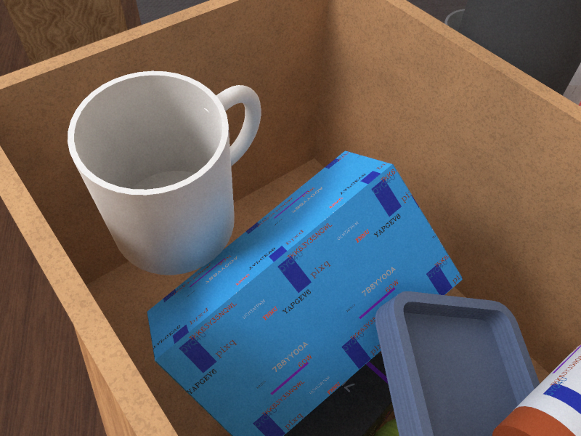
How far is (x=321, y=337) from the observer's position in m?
0.296

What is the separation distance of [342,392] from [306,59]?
0.284 metres

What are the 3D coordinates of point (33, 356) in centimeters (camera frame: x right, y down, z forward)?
(-62.6, 33.7, 125.9)

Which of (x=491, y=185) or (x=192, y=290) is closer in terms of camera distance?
(x=192, y=290)

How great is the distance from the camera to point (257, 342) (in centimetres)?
28.4

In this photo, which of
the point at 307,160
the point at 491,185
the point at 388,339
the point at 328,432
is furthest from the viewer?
the point at 307,160

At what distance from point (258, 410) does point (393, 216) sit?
134 mm

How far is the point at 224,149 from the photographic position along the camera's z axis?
0.839 ft

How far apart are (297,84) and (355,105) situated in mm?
57

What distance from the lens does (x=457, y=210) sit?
42.9cm

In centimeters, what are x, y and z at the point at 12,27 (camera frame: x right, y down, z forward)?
(-112.6, -77.3, 209.8)

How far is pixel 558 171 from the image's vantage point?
0.332 metres

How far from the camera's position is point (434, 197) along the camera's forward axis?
44.5 centimetres

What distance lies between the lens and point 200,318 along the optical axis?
0.274 metres

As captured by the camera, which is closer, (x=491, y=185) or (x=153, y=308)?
(x=153, y=308)

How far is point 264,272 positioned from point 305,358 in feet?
0.197

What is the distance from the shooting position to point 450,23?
636 millimetres
